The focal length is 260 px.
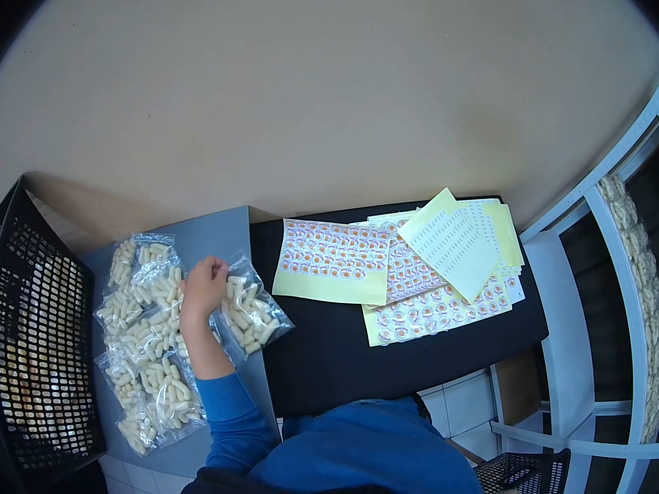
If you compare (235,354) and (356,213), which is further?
(356,213)

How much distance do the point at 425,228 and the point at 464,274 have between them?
125 millimetres

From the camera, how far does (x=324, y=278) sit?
1.547 ft

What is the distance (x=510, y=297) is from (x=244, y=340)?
1.761 ft

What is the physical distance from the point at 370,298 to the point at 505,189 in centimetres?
50.1

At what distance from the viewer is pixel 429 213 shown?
0.512m

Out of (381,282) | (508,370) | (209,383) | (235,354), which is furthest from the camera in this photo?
(508,370)

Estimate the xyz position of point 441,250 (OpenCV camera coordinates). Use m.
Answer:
(0.231, 0.006, 0.491)

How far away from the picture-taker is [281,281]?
476 millimetres

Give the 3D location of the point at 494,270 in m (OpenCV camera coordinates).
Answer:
(0.365, 0.049, 0.479)

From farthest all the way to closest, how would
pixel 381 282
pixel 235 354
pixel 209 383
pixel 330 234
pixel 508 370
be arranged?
1. pixel 508 370
2. pixel 330 234
3. pixel 381 282
4. pixel 235 354
5. pixel 209 383

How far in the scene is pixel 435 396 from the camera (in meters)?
1.110

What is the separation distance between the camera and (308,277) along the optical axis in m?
0.476

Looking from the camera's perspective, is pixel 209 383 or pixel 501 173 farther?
pixel 501 173

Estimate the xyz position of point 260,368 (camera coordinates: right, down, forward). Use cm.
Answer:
(-10.5, 18.2, 34.4)

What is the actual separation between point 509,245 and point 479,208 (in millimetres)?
120

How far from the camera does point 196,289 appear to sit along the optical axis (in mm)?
294

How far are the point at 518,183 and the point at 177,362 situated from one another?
35.41 inches

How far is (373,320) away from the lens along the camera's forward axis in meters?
0.442

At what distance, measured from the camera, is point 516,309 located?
0.436 m

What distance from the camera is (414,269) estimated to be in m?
0.480

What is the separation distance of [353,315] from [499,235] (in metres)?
0.400

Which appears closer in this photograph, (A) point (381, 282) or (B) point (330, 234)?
(A) point (381, 282)
